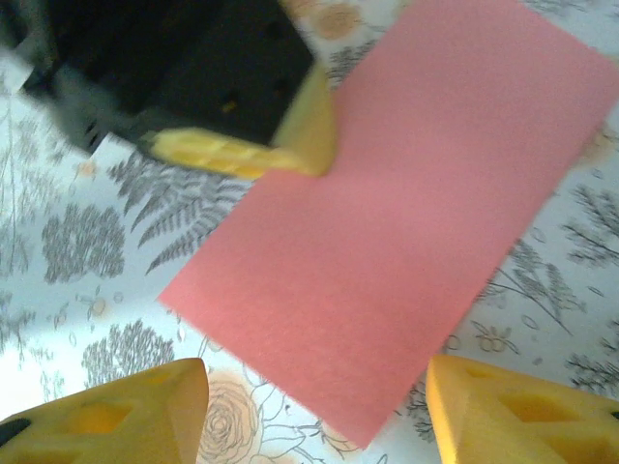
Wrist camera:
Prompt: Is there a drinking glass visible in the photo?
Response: No, there is not.

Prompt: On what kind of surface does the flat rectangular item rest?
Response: A white surface with botanical prints

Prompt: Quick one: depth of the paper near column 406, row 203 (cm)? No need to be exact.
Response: 16 centimetres

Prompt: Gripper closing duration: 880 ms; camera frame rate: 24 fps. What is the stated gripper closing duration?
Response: 880 ms

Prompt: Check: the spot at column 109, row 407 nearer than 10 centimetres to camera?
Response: yes

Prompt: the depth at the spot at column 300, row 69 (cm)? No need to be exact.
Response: 12 centimetres

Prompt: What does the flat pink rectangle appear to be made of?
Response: Paper or thin card

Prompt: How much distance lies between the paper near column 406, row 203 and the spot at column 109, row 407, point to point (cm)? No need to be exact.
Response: 12 centimetres

